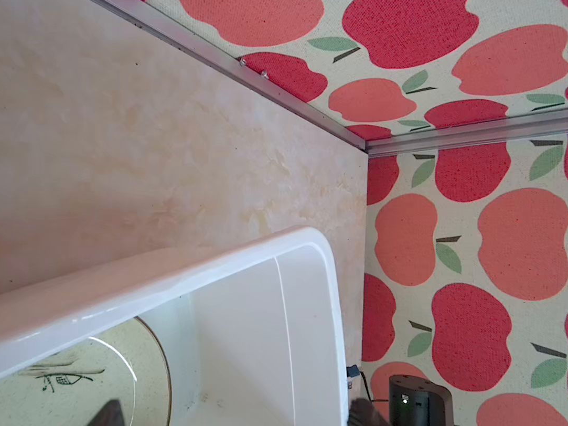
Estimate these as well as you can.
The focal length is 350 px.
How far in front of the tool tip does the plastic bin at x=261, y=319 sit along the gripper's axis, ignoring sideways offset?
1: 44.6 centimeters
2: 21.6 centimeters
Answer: 2: 21.6 centimeters
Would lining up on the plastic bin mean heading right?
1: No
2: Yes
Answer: 2: Yes
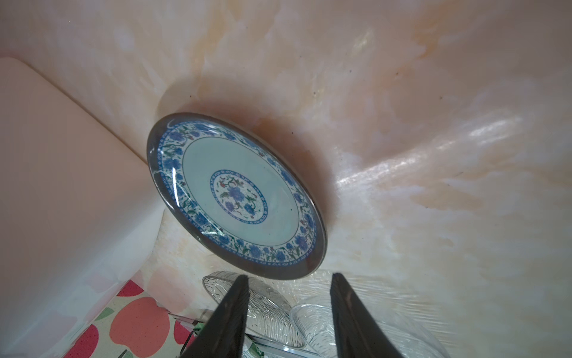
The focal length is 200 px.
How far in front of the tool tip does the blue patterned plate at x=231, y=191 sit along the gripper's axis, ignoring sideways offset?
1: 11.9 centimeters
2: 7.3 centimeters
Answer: 2: 7.3 centimeters
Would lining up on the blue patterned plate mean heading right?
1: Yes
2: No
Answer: 2: No
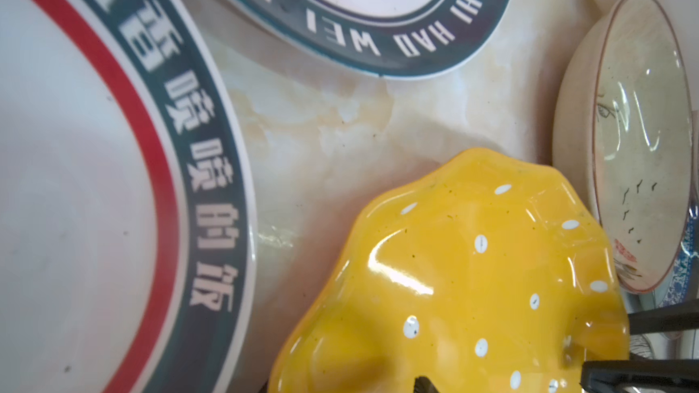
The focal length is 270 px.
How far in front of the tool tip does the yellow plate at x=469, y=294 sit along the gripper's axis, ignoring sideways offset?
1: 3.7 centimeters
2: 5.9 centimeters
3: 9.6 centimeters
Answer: 1: 3.7 centimeters
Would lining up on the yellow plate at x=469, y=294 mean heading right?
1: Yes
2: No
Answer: 1: Yes
